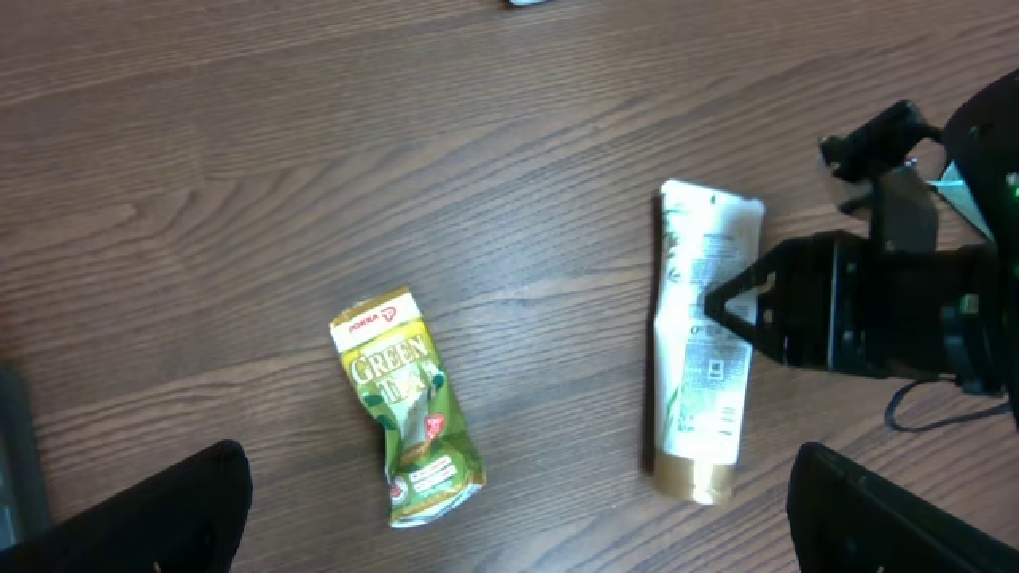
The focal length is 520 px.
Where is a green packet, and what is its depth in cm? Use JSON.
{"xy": [387, 349], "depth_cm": 30.2}
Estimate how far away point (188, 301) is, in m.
0.333
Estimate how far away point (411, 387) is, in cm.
29.9
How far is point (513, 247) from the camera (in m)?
0.366
